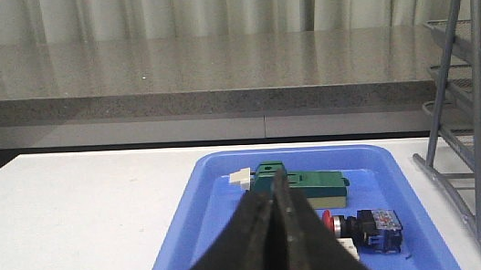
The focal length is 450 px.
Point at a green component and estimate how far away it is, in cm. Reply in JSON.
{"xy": [323, 187], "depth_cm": 51.9}
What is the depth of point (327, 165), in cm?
62.1
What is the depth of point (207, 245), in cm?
46.8
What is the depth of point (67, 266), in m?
0.46
